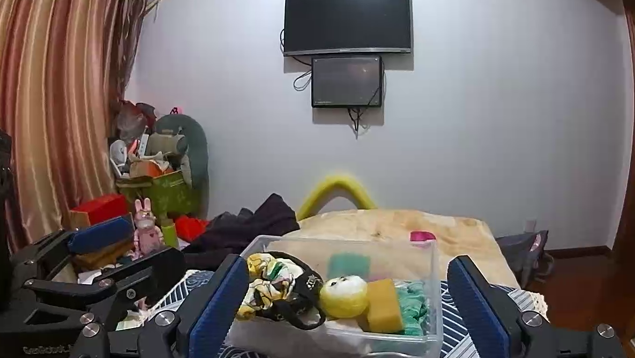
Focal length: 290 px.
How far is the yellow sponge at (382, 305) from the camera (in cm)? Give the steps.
Real span ≈ 3.1 cm
Opposite edges: (366, 308), (399, 304)
Span in the image = √((399 − 366)² + (308 − 304)²) = 33 px
Distance from the camera = focal length × real span ÷ span in the image = 290 × 3.1 ÷ 33 = 27.2 cm
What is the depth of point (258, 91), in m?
1.65
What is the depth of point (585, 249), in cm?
156.9
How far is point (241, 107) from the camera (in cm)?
169.1
